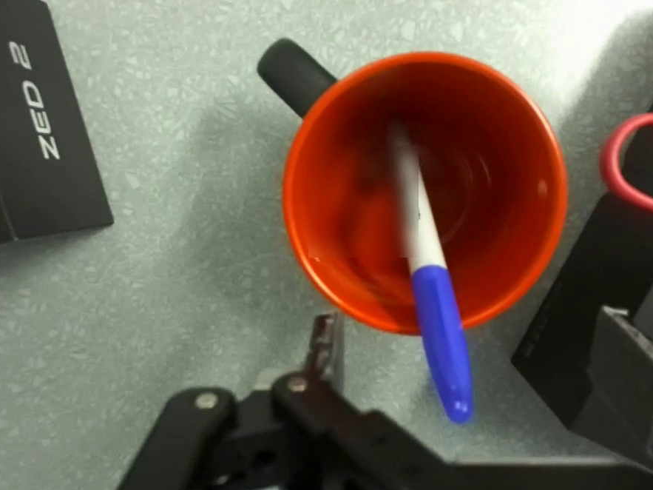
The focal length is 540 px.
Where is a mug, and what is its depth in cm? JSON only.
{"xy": [475, 123], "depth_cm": 20.2}
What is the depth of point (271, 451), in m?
0.114
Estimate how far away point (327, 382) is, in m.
0.122
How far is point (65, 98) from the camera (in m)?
0.238
